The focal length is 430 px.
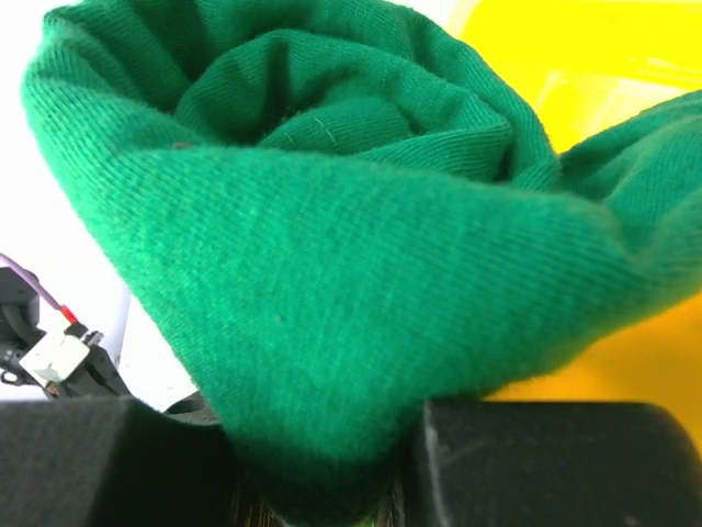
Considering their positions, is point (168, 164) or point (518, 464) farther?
point (168, 164)

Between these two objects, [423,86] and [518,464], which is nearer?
[518,464]

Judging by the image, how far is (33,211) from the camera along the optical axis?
794 millimetres

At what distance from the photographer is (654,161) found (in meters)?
0.071

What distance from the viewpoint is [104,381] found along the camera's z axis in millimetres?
510

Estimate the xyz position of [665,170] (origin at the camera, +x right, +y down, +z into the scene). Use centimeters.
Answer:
(5.0, -1.5, 6.9)

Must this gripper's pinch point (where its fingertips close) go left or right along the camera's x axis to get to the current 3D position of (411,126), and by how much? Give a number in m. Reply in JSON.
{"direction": "right", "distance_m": 0.020}

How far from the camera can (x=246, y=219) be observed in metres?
0.056

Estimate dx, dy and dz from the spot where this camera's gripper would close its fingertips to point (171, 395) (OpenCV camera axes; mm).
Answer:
(-262, 171, 479)

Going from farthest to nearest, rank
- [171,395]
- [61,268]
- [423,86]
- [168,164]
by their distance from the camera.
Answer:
[61,268]
[171,395]
[423,86]
[168,164]

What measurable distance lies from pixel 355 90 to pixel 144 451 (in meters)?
0.093

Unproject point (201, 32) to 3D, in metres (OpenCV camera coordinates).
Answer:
(-0.036, -0.055, 0.100)

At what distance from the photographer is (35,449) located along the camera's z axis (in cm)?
3.2

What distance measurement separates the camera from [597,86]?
18.2 cm

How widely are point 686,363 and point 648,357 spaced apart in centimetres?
1.1

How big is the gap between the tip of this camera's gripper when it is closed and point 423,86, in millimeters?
82

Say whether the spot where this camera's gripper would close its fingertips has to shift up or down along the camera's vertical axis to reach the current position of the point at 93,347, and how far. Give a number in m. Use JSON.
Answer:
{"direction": "down", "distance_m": 0.075}

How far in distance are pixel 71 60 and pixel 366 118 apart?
0.189ft

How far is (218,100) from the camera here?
9.8 cm

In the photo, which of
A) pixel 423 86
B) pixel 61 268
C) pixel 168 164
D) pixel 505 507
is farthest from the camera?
pixel 61 268

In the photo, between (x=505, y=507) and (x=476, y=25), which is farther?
(x=476, y=25)

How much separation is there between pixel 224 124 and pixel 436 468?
91 mm

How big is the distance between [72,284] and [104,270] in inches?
2.54

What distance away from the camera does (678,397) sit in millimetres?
149

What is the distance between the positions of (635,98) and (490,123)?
0.388 feet

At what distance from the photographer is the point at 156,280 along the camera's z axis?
6.1cm

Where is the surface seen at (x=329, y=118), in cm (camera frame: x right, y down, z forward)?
(-0.5, -3.3, 9.6)
